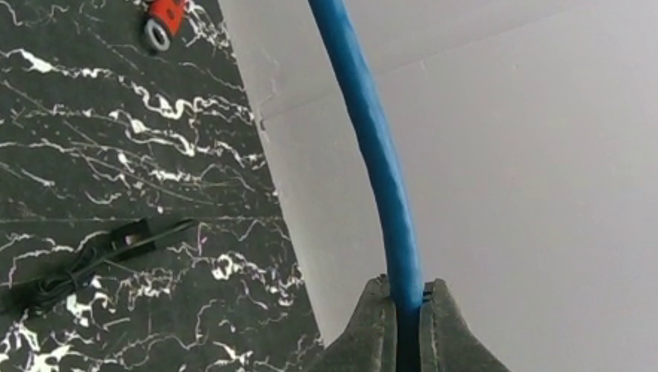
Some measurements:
**How far back from the lens is the spot at pixel (x=170, y=253)?**
23.5 in

**Report the point-to-point distance between the spot at pixel (x=426, y=243) and the spot at pixel (x=170, y=253).**
12.8 in

**does the spot at pixel (x=529, y=197) sit further than 40 in away from the lens
Write 1 for yes and 0 for no.**
0

**So how far away from us is the spot at pixel (x=429, y=97) in this picture?**
31.3 in

**Where along the depth axis is the spot at pixel (x=405, y=112), counting from the camera?**
31.7 in

**How much is the distance from the spot at pixel (x=529, y=197) to the spot at pixel (x=246, y=204)?**
13.0 in

